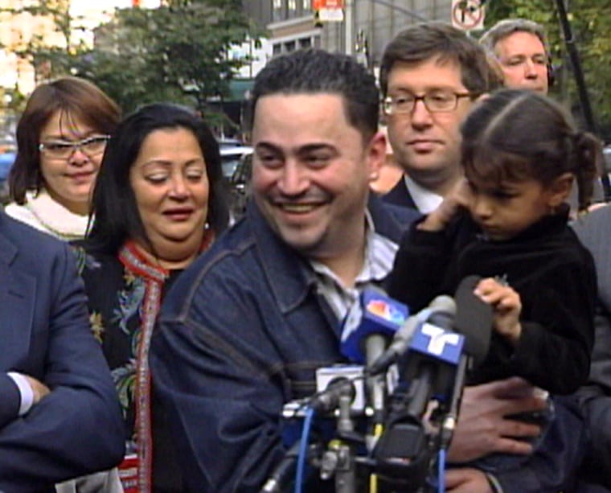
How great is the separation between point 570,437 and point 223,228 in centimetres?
204

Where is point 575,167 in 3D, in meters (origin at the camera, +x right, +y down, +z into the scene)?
(0.65, -0.19, 3.20)

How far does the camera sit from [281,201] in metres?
3.16

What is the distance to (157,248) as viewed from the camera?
4711mm

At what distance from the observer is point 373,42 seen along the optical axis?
59094 mm

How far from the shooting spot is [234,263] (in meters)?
3.15

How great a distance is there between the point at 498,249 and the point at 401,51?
1704 millimetres

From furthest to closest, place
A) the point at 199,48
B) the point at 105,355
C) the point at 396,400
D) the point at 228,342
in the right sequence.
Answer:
the point at 199,48, the point at 105,355, the point at 228,342, the point at 396,400

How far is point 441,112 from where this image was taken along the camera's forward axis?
15.2ft

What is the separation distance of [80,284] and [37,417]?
0.50m

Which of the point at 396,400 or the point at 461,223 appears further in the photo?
the point at 461,223

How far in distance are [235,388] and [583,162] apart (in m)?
1.02

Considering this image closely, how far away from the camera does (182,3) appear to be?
105ft

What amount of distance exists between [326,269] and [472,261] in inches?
14.4

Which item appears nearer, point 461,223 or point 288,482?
point 288,482

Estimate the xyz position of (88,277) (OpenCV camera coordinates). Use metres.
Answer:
(-0.74, 0.11, 4.57)

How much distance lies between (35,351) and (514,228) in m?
1.29

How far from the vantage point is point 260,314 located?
122 inches

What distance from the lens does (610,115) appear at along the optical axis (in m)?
37.2

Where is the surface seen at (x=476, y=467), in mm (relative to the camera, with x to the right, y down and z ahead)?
(397, 513, 3096)

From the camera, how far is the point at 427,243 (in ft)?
10.5

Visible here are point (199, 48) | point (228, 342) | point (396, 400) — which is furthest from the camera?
point (199, 48)

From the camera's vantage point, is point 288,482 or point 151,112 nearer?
point 288,482
